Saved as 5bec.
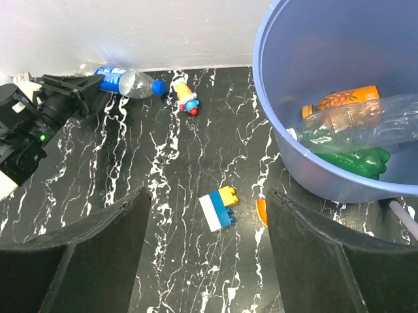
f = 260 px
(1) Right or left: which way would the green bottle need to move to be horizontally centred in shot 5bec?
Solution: left
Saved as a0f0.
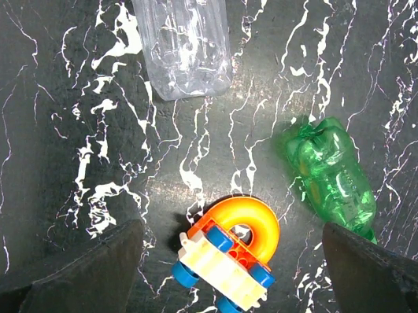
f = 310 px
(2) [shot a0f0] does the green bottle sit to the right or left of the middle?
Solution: right
